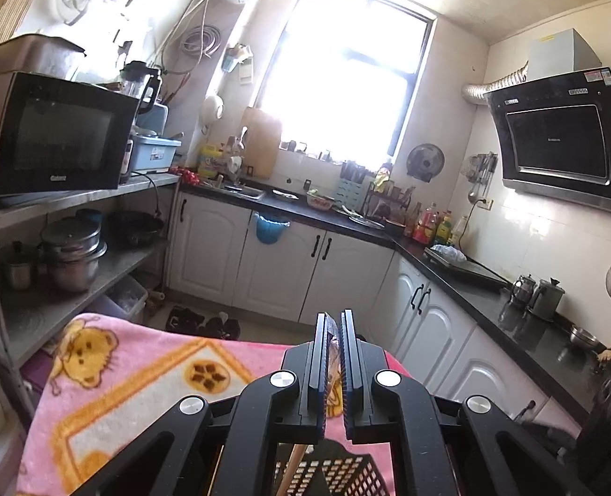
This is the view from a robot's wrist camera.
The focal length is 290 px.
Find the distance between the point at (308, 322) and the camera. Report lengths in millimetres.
1718 mm
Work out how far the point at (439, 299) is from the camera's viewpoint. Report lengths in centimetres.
108.1 cm
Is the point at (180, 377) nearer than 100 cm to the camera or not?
yep
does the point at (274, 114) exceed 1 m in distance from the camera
yep
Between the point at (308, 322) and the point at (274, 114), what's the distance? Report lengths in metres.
1.433 m
